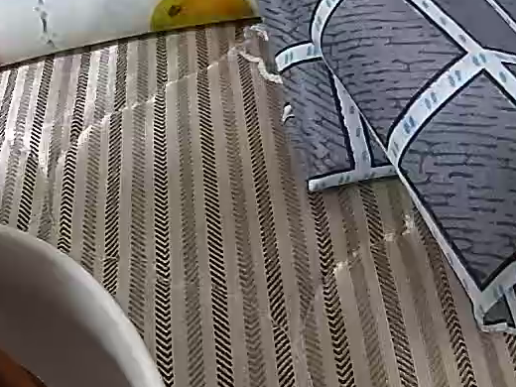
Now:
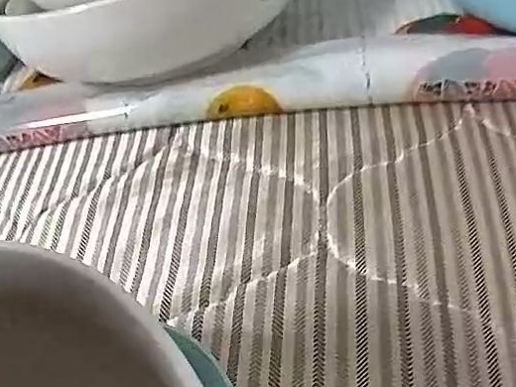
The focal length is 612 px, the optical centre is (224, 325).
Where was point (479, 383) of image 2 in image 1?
out of view
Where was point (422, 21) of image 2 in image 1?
out of view
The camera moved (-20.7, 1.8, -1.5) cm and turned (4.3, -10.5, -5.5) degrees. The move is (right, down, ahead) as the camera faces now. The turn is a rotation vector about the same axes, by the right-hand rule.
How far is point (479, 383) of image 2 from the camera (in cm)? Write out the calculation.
Match in image 1: out of view, so can't triangulate
Depth ≈ 20.2 cm
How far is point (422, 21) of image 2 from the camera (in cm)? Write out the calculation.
Match in image 1: out of view, so can't triangulate
Depth ≈ 32.4 cm
